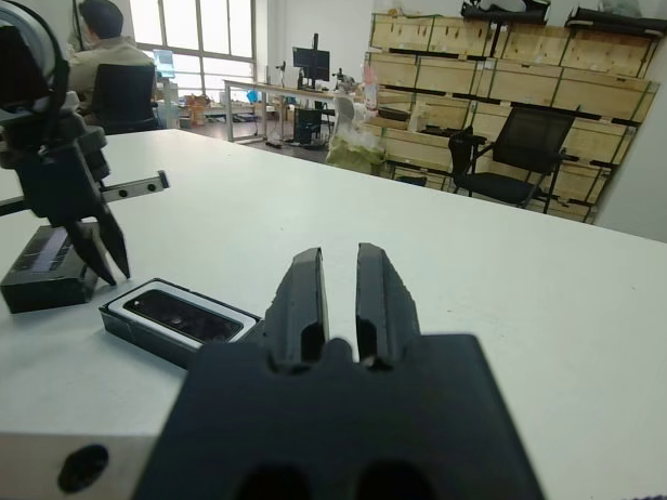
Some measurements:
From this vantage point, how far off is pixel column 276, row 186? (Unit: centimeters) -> 58.6
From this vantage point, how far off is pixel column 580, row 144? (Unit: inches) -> 86.7
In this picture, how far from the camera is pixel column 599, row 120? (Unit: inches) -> 83.0
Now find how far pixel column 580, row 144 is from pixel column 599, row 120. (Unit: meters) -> 0.172
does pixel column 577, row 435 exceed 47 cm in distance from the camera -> No
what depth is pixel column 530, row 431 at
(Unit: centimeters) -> 18.9
